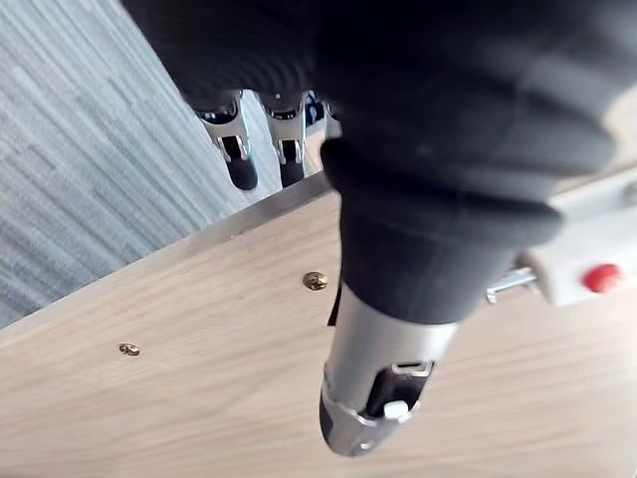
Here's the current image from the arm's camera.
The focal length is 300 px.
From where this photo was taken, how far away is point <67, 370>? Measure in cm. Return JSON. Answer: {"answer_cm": 22}
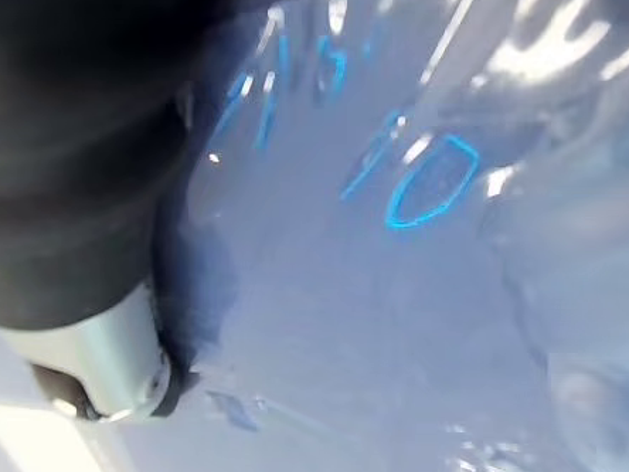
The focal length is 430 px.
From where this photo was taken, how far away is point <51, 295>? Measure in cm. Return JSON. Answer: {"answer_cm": 17}
